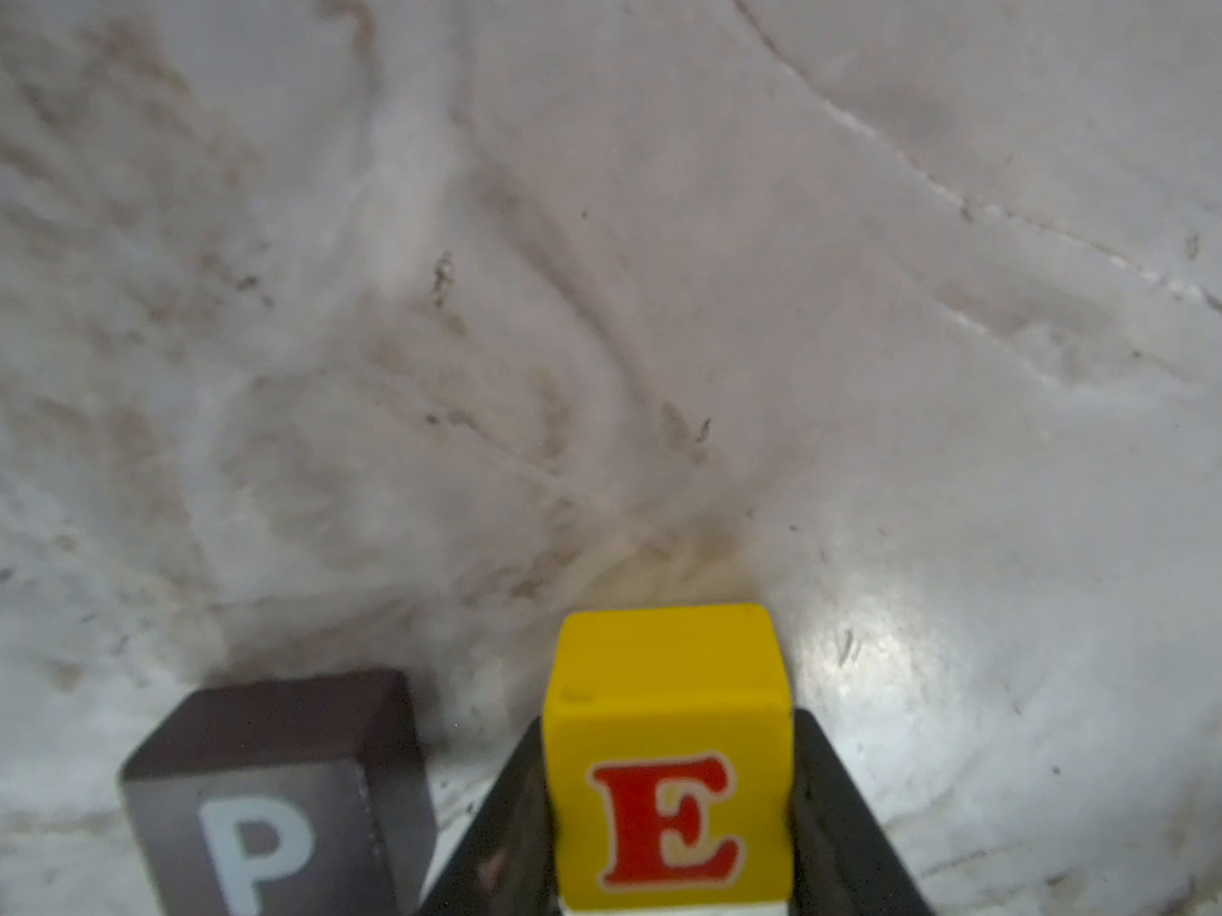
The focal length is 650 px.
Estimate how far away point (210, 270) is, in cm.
7.9
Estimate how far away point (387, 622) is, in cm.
9.1
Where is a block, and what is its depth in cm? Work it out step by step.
Location: (666, 709)
Opposite edges: (546, 764), (792, 751)
Apparent span = sqrt((792 - 546)**2 + (764 - 751)**2) = 246 px
Real span ~ 2.9 cm
Depth = focal length * real span / apparent span = 650 * 2.9 / 246 = 7.7 cm
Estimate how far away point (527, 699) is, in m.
0.10
